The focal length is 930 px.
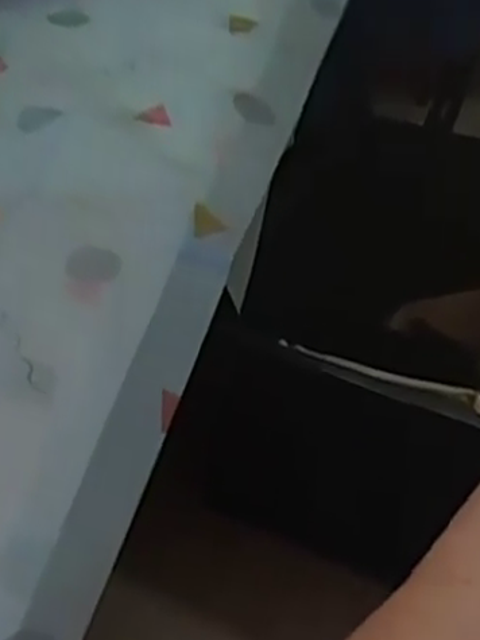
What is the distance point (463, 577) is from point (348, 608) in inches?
29.39

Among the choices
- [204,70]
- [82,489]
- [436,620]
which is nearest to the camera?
[436,620]

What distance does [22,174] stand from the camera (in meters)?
0.576

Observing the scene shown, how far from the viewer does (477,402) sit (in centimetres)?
93.3

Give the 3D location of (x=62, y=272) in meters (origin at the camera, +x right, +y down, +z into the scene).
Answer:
(-0.098, -0.025, 0.517)

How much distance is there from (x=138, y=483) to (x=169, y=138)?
259mm

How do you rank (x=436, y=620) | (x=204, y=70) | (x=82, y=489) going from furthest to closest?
(x=204, y=70), (x=82, y=489), (x=436, y=620)

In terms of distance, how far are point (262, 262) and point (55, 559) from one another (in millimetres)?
800

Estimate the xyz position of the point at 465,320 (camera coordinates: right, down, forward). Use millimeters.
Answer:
(292, 4, 1234)

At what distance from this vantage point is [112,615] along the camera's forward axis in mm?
933

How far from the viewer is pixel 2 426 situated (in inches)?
17.12

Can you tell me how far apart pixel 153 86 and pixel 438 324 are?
0.715 meters

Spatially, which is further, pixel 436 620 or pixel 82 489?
pixel 82 489

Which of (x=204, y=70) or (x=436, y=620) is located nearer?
(x=436, y=620)

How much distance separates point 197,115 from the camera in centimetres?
63.4

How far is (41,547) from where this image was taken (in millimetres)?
390

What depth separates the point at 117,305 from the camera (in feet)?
1.616

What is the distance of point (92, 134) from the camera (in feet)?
1.984

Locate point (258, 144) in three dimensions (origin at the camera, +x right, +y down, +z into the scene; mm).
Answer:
(11, -114, 651)

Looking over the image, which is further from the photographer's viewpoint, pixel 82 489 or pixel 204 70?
pixel 204 70

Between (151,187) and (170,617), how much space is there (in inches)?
21.74

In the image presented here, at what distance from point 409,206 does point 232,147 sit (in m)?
0.547

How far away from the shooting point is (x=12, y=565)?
382 mm
